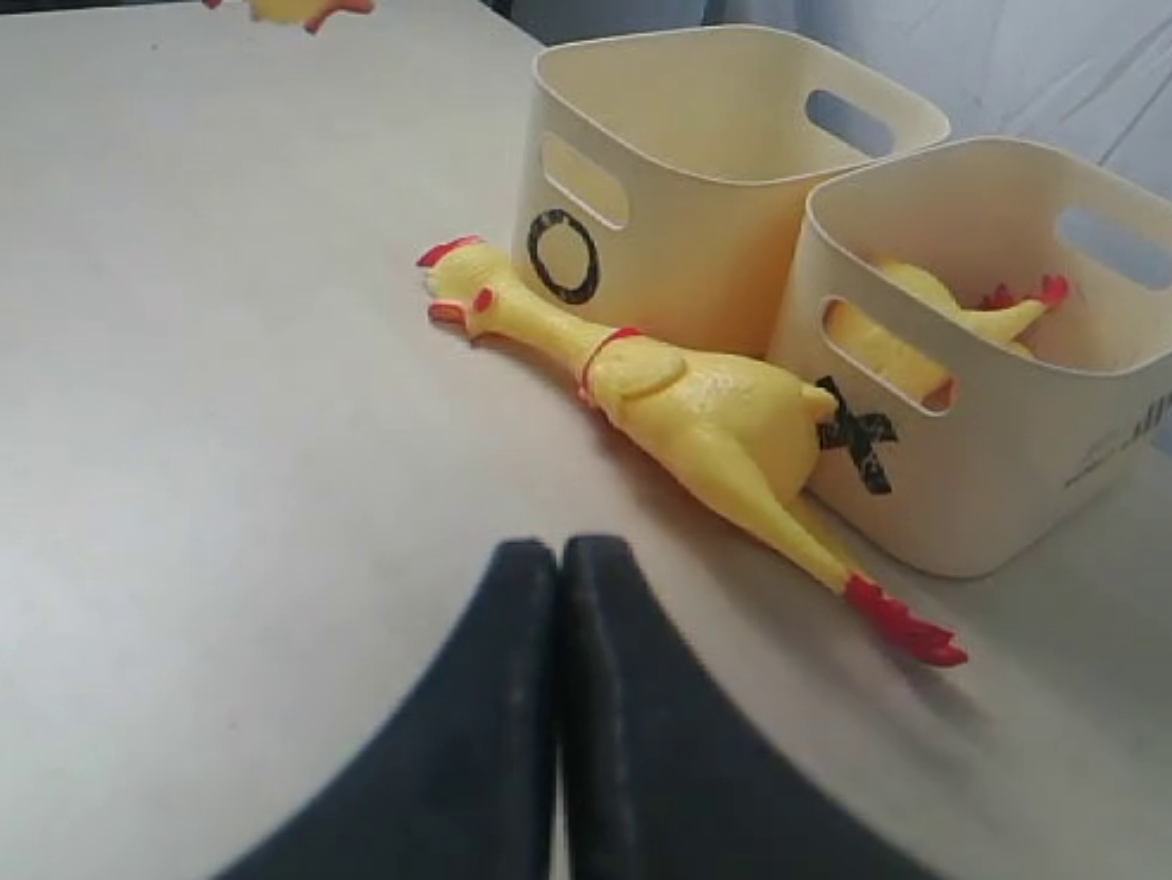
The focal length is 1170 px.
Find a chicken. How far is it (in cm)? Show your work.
Position in the image: (731, 424)
Endpoints: (678, 479), (760, 363)
Span in pixels = sqrt((760 - 678)^2 + (479 - 363)^2) = 142 px
Actual span: about 7.1 cm
Distance = focal length * actual span / span in pixels = 1170 * 7.1 / 142 = 58.5 cm
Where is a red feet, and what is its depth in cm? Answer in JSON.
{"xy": [914, 633], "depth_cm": 49.4}
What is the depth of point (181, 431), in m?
0.58
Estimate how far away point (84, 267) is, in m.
0.68
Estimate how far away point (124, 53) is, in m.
0.92
